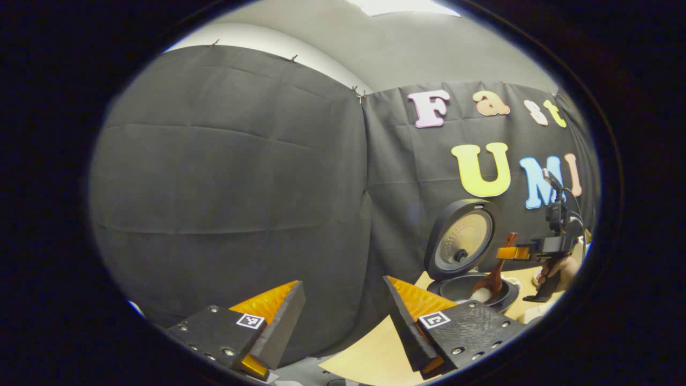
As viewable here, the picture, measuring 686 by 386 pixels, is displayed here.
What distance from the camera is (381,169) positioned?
39.82 inches

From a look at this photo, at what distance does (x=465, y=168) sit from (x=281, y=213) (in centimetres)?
92.1

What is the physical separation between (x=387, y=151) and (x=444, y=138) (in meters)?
0.371

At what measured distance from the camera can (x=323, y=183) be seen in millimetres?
815

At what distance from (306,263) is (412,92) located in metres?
1.378

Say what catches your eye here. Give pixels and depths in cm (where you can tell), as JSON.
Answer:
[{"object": "rice cooker", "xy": [468, 286], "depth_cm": 31.6}, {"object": "wooden spoon", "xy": [496, 273]}]

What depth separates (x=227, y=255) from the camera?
0.451 metres

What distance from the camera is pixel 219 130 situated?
461mm

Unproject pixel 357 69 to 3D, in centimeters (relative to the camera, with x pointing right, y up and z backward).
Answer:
(23.9, 234.8, -211.1)

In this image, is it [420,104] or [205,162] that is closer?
[205,162]

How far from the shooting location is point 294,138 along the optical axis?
0.720 m

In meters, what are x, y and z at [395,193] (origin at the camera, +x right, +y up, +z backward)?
(0.303, 0.010, -0.944)

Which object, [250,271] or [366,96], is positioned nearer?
[250,271]

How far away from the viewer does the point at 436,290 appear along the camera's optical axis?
13.69 inches

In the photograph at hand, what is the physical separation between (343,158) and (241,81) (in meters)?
0.720

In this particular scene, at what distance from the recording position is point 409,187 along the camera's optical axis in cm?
90.3

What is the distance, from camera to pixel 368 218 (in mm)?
1015

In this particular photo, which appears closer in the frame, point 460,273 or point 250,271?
point 460,273
